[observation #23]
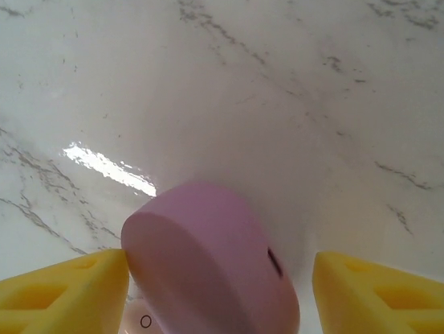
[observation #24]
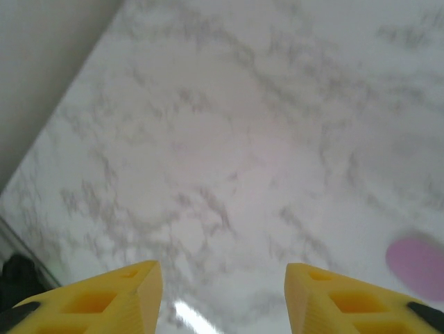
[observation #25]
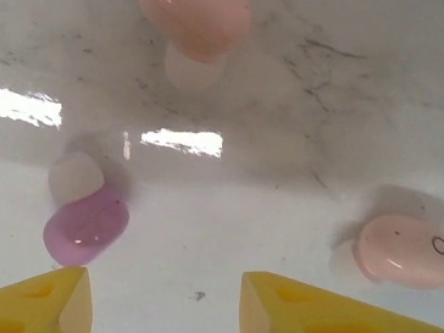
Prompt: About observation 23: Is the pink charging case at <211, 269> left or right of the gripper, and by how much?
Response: Left by 0.2 centimetres.

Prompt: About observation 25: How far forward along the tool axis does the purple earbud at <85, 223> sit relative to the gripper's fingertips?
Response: 2.1 centimetres.

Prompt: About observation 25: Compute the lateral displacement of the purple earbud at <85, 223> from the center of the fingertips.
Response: Left by 1.9 centimetres.

